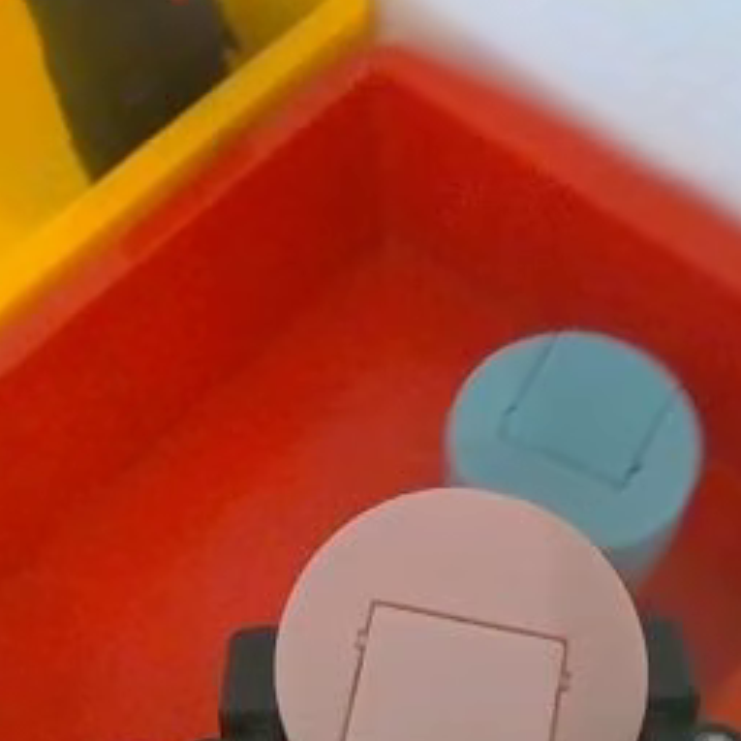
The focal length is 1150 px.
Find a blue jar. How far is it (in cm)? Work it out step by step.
Location: (576, 451)
Opposite edges: (472, 377), (691, 492)
Size in the image = √((691 - 472)² + (492 - 377)²) = 247 px
Real size ≈ 4.8 cm
Depth = focal length · real size / size in the image = 1150 · 4.8 / 247 = 22.3 cm
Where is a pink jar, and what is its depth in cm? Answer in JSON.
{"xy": [463, 681], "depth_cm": 14.8}
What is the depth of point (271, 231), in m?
0.298
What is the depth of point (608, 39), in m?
0.267
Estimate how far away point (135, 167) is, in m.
0.277
